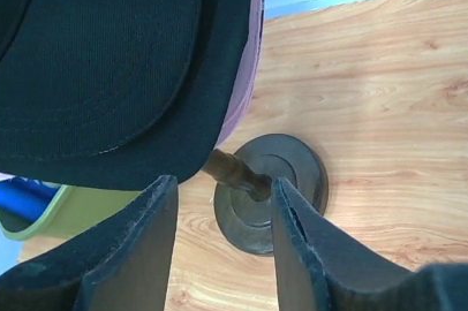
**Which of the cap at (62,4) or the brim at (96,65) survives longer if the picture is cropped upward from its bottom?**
The cap

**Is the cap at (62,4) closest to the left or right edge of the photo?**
Left

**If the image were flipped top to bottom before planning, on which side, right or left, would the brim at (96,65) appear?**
Left

